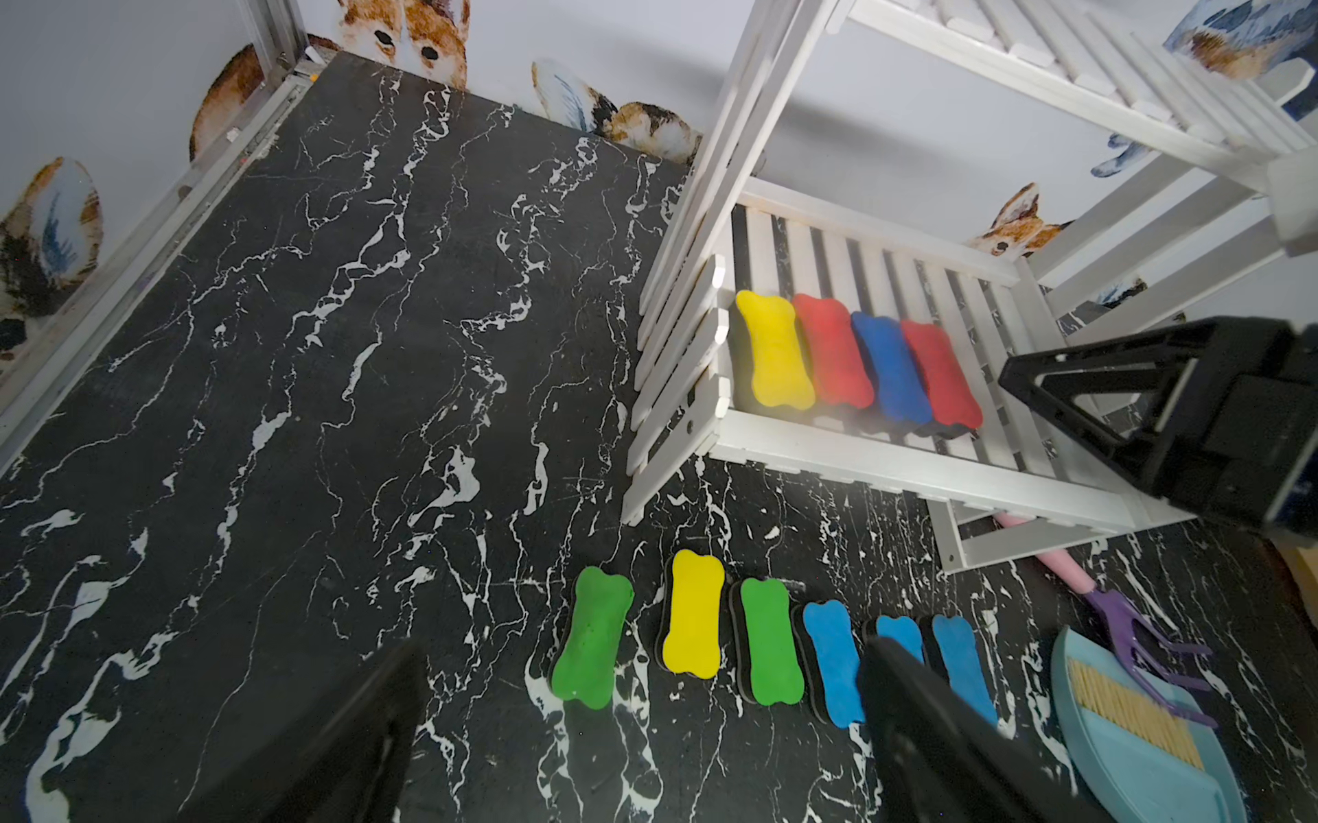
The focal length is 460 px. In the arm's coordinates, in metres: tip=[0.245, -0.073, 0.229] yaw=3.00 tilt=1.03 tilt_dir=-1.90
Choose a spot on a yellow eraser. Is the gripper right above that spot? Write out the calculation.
Yellow eraser: at (780, 381)
Where the gripper would land: (538, 681)
Offset right in the picture: about 0.095 m
Offset up in the picture: about 0.125 m
Picture right, in the arm's axes = (cos(yaw), sin(yaw)) = (cos(3.00), sin(3.00)) = (-0.990, 0.141)
Picture up, in the arm's axes = (-sin(yaw), cos(yaw)) = (-0.141, -0.990)
Move = offset right * picture right + offset up * picture up = 0.095 * (-0.990, 0.141) + 0.125 * (-0.141, -0.990) = (-0.112, -0.110) m
Goal = tip + move = (0.245, -0.073) + (-0.112, -0.110) = (0.133, -0.183) m
Length of the move = sqrt((-0.112)^2 + (-0.110)^2) = 0.157 m
Lined up (within 0.02 m)? 0.157 >= 0.02, so no
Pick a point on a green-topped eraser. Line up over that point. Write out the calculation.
Green-topped eraser: at (583, 670)
Where the gripper would land: (538, 681)
Offset right in the picture: about 0.024 m
Offset up in the picture: about 0.006 m
Picture right, in the arm's axes = (cos(yaw), sin(yaw)) = (cos(3.00), sin(3.00)) = (-0.990, 0.141)
Picture up, in the arm's axes = (-sin(yaw), cos(yaw)) = (-0.141, -0.990)
Move = offset right * picture right + offset up * picture up = 0.024 * (-0.990, 0.141) + 0.006 * (-0.141, -0.990) = (-0.025, -0.003) m
Goal = tip + move = (0.245, -0.073) + (-0.025, -0.003) = (0.220, -0.076) m
Length of the move = sqrt((-0.025)^2 + (-0.003)^2) = 0.025 m
Lined up to begin with (within 0.02 m)? 0.025 >= 0.02, so no
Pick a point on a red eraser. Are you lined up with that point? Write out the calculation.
Red eraser: at (839, 375)
Where the gripper would land: (538, 681)
Offset right in the picture: about 0.132 m
Offset up in the picture: about 0.134 m
Picture right, in the arm's axes = (cos(yaw), sin(yaw)) = (cos(3.00), sin(3.00)) = (-0.990, 0.141)
Picture up, in the arm's axes = (-sin(yaw), cos(yaw)) = (-0.141, -0.990)
Move = offset right * picture right + offset up * picture up = 0.132 * (-0.990, 0.141) + 0.134 * (-0.141, -0.990) = (-0.150, -0.114) m
Goal = tip + move = (0.245, -0.073) + (-0.150, -0.114) = (0.095, -0.187) m
Length of the move = sqrt((-0.150)^2 + (-0.114)^2) = 0.188 m
Lined up (within 0.02 m)? 0.188 >= 0.02, so no
